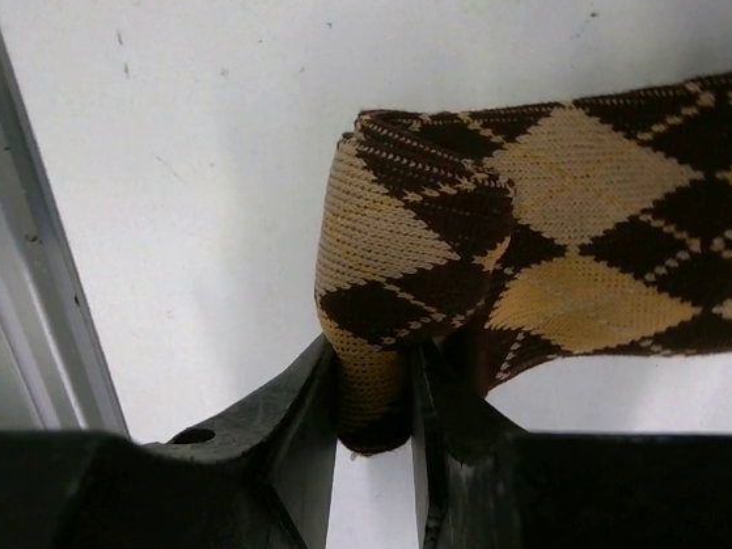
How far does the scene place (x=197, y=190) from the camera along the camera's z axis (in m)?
0.154

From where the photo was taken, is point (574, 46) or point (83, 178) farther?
point (83, 178)

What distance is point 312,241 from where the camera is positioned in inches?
6.12

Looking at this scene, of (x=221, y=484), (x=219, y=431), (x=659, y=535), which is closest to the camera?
(x=659, y=535)

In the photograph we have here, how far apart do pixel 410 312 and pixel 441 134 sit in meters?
0.043

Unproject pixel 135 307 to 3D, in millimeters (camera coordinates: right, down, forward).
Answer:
(-77, 11, 176)

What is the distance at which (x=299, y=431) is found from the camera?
0.087 metres

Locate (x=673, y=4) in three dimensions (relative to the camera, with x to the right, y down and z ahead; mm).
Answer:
(71, -63, 115)

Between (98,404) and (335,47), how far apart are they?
0.159m

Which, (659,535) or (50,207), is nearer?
(659,535)

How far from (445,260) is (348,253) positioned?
22mm

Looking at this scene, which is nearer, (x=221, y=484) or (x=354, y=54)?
(x=221, y=484)

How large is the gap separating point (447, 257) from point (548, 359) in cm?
5.1

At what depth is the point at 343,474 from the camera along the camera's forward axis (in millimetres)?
197

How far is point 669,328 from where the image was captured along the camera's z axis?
0.130 m

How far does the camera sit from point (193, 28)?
0.134m

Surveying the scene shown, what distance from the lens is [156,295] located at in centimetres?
17.3

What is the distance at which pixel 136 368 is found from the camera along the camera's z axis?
0.189m

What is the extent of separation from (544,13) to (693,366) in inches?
4.49

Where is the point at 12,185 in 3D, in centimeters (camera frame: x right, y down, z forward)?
(-10.8, -2.7, 16.2)

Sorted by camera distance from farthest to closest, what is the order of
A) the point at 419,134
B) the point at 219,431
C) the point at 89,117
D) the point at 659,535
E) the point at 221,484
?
the point at 89,117 > the point at 419,134 > the point at 219,431 > the point at 221,484 > the point at 659,535

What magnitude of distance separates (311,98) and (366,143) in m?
0.033

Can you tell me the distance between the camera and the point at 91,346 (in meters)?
0.189
